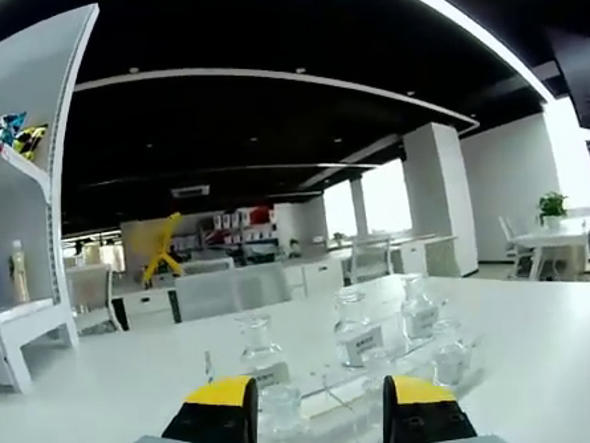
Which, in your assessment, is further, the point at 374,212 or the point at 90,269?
the point at 374,212

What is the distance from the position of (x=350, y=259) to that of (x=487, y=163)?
372.0 centimetres

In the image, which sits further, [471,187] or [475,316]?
[471,187]

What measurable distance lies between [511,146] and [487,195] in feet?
3.532

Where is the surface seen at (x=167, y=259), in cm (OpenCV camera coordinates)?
(-110.2, 30.6, 222.1)

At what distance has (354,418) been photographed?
0.223 metres

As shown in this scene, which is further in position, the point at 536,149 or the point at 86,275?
the point at 536,149

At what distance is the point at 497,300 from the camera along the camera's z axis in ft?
1.844

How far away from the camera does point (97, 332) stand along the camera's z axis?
1387mm

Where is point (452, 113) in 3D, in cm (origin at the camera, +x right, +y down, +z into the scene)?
(244.8, -177.4, 369.3)

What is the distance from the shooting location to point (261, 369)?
242 mm

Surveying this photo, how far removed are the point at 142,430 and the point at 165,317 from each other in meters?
1.989

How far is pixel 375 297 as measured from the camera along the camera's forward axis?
0.895m

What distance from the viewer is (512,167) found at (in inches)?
148.73

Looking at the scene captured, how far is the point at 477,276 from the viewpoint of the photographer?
3605 millimetres

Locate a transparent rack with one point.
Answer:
(324,430)

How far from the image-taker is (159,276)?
7.954 ft

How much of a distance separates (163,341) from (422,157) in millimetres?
4614
